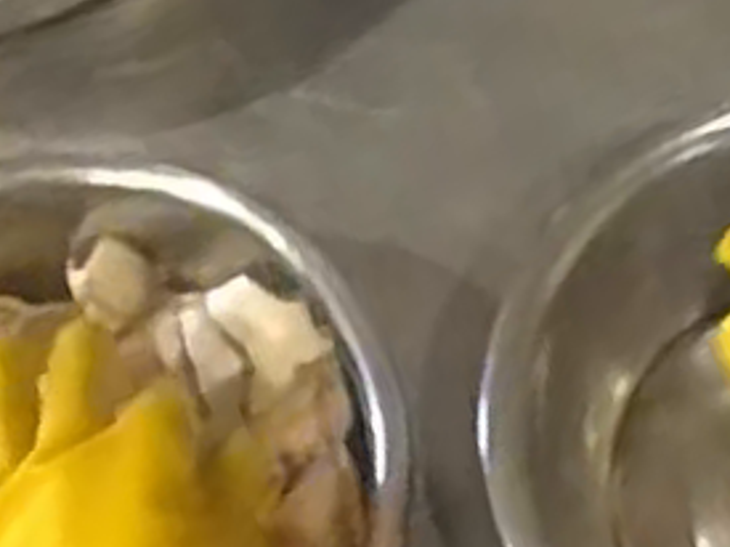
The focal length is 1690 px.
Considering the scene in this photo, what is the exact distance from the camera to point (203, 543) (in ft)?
1.58

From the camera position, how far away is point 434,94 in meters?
0.72

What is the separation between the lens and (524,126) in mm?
709

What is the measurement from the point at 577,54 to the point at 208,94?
15.6 cm

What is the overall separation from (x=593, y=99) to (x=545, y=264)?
0.17 m

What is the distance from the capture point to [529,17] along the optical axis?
738mm

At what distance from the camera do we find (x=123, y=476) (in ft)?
1.57

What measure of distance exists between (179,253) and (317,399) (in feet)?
0.31

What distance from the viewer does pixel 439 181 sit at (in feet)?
2.27

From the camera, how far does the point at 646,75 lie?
0.71 meters

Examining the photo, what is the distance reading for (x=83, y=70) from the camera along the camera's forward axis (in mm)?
724

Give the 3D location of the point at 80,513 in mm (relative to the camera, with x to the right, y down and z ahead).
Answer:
(-77, 66, 477)

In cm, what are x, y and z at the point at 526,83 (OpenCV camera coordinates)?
(6.9, -8.1, 72.1)

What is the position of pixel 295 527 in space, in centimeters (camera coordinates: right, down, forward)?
(-2.4, 8.9, 60.0)

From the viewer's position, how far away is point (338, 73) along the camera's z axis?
73.4 cm

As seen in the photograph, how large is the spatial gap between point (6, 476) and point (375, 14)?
0.33 metres

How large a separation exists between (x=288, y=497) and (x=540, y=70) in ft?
0.75
